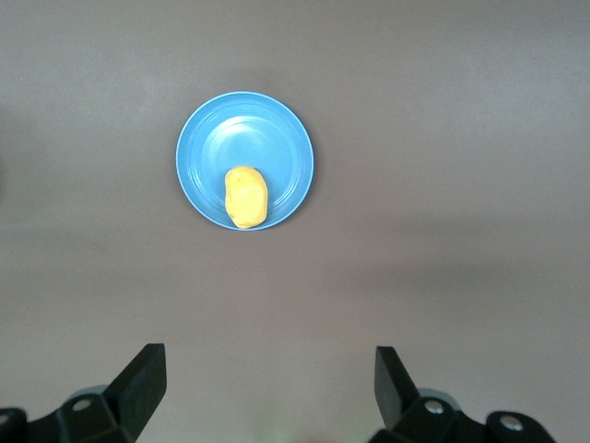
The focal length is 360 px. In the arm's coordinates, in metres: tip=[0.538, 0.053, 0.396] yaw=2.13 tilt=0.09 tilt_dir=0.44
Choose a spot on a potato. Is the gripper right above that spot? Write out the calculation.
Potato: pixel (246, 191)
Spot straight below the gripper: (290, 211)
Error right in the picture: about -0.060 m
Error up in the picture: about 0.035 m
Picture right, in the arm's axes = (cos(yaw), sin(yaw)) = (cos(2.13), sin(2.13)) = (-0.531, 0.848)
Picture up, in the arm's axes = (-sin(yaw), cos(yaw)) = (-0.848, -0.531)
Move = error right * picture right + error up * picture up = -0.060 * (-0.531, 0.848) + 0.035 * (-0.848, -0.531) = (0.002, -0.069) m
Goal = tip + move = (0.538, 0.053) + (0.002, -0.069) = (0.540, -0.016) m
Length of the move = sqrt(0.002^2 + (-0.069)^2) = 0.069 m
Lined up (within 0.02 m)? 0.069 >= 0.02, so no
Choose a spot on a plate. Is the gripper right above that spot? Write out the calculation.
Plate: pixel (244, 128)
Spot straight below the gripper: (290, 211)
Error right in the picture: about -0.066 m
Error up in the picture: about 0.123 m
Picture right, in the arm's axes = (cos(yaw), sin(yaw)) = (cos(2.13), sin(2.13)) = (-0.531, 0.848)
Picture up, in the arm's axes = (-sin(yaw), cos(yaw)) = (-0.848, -0.531)
Move = error right * picture right + error up * picture up = -0.066 * (-0.531, 0.848) + 0.123 * (-0.848, -0.531) = (-0.069, -0.121) m
Goal = tip + move = (0.538, 0.053) + (-0.069, -0.121) = (0.469, -0.068) m
Length of the move = sqrt((-0.069)^2 + (-0.121)^2) = 0.139 m
Lined up (within 0.02 m)? 0.139 >= 0.02, so no
